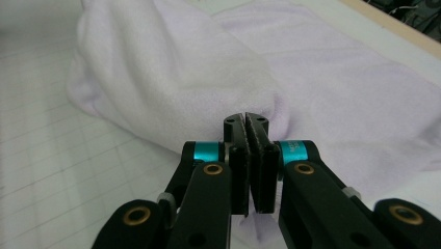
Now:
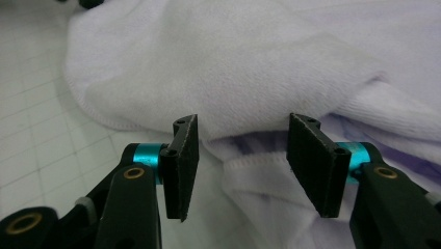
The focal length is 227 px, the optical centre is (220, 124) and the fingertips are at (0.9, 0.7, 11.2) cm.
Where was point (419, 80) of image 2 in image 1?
[350, 113]
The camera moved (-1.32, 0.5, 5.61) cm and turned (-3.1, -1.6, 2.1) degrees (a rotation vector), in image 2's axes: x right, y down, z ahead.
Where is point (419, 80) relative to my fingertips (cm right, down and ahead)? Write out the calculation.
In image 1: (350, 113)
Lens distortion: small
Without the rotation = (350, 113) rotated by (3.1, 1.6, -2.1) degrees = (358, 95)
Disparity in x = 358 - 419 = -61 px
Pixels from centre = 358 - 220 = 138 px
Depth = (focal length × move right - pixels from centre × move ahead) / disparity = (227 × (-1.32) - 138 × 5.61) / (-61) = (-299.64 - 774.18) / (-61) = -1073.82 / (-61) = 17.6 cm
Right of the camera ≈ 15.7 cm
Down from the camera ≈ -3.4 cm
Offset = (right, down, depth) - fingertips = (15.7, -3.4, 17.6) - (0.9, 0.7, 11.2) = (14.8, -4.1, 6.4) cm
Would closing now pinch that exact spot? no
